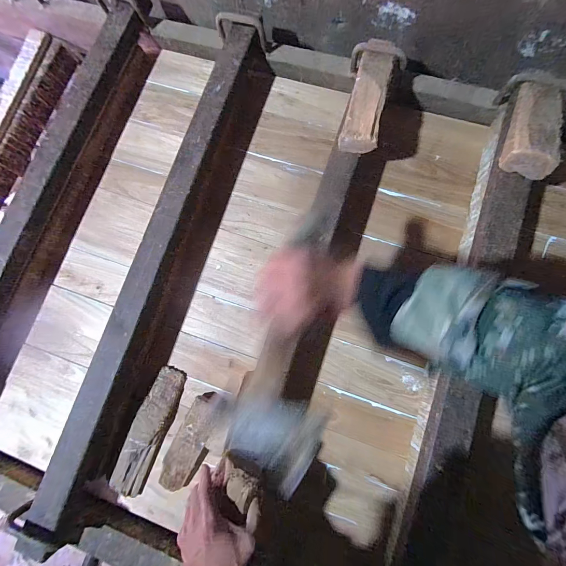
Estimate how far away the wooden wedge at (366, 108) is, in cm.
55.6
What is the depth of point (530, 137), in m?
0.48
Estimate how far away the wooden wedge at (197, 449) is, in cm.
57.6
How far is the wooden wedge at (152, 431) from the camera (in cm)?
57.8
